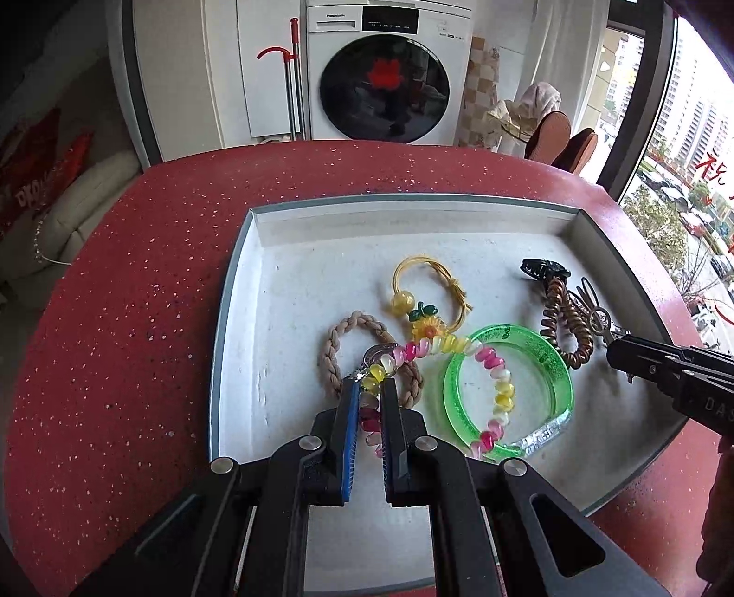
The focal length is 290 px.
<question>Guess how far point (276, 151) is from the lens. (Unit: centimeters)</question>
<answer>It's roughly 32.1 centimeters from the lens.</answer>
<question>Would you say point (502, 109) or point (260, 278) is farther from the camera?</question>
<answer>It would be point (502, 109).</answer>
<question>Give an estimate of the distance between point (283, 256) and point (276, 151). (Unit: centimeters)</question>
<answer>Looks like 21.3 centimeters.</answer>
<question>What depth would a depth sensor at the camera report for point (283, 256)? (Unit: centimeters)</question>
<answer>19.4 centimeters from the camera.</answer>
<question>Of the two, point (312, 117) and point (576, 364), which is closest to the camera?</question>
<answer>I'd say point (576, 364).</answer>
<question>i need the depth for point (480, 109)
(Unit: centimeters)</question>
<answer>Somewhere near 97.0 centimeters.</answer>
